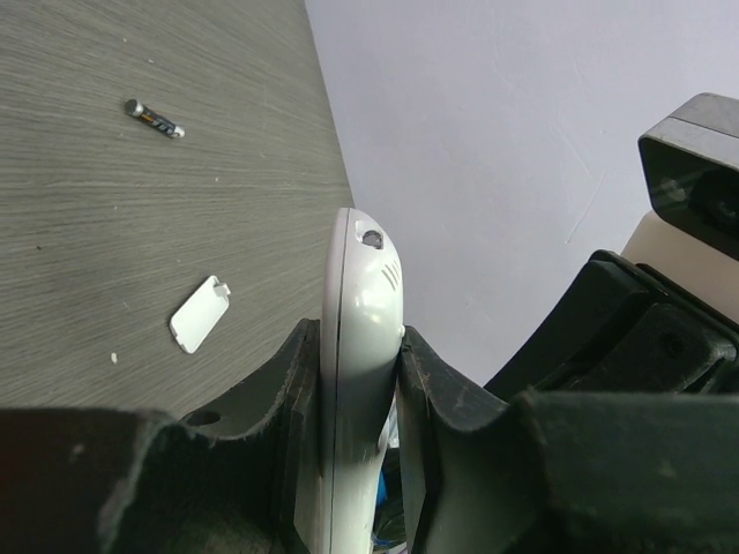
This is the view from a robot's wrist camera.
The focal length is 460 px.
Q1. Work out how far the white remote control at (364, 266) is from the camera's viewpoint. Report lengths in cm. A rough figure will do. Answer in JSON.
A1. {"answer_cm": 10}

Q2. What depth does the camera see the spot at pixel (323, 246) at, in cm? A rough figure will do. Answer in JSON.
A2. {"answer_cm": 55}

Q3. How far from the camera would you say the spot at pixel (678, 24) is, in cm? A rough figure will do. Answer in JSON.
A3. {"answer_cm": 60}

